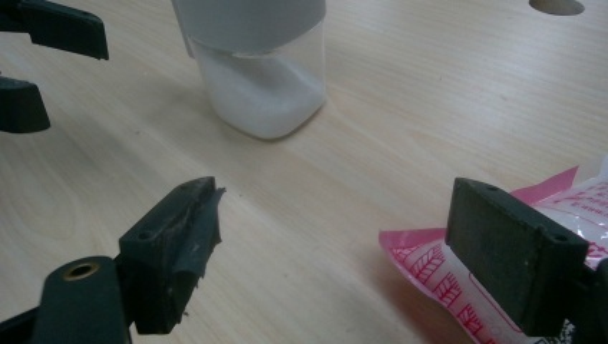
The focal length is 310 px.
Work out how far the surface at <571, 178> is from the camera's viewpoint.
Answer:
13.1 cm
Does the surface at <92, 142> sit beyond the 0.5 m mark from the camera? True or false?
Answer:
False
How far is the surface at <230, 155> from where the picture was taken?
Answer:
21.1 cm
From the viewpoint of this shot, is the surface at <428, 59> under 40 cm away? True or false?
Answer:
True
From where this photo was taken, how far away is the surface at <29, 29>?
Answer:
17.2 cm
